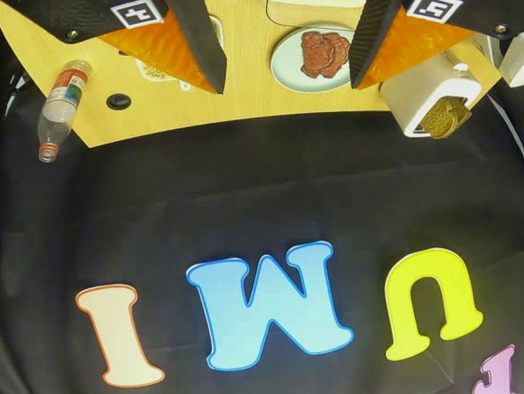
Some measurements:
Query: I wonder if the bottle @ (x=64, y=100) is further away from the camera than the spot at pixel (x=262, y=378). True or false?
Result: False
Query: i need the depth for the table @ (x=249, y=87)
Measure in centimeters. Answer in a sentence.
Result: The z-distance from the camera to the table @ (x=249, y=87) is 58.1 cm.
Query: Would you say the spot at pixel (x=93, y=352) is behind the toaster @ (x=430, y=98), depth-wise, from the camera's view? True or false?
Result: True
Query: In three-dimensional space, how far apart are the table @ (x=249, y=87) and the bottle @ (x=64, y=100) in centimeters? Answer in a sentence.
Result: As the crow flies, the table @ (x=249, y=87) to the bottle @ (x=64, y=100) is 37.6 cm.
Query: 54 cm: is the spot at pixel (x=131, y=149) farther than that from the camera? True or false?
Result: True
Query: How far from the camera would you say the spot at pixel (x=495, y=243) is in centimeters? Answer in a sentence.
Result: The spot at pixel (x=495, y=243) is at a depth of 65.2 cm.
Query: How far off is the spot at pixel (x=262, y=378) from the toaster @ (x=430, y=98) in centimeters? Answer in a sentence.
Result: The 3D distance between the toaster @ (x=430, y=98) and the spot at pixel (x=262, y=378) comes to 76.8 cm.
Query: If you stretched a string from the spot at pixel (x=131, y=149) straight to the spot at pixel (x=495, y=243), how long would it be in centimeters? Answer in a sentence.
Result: The real-world distance between the spot at pixel (x=131, y=149) and the spot at pixel (x=495, y=243) is approximately 110.1 cm.
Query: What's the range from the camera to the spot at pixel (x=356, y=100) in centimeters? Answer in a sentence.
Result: By my estimate, the spot at pixel (x=356, y=100) is 67.5 cm from the camera.
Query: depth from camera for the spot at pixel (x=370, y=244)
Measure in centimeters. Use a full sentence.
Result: The camera's distance to the spot at pixel (x=370, y=244) comes out to 66.9 cm.
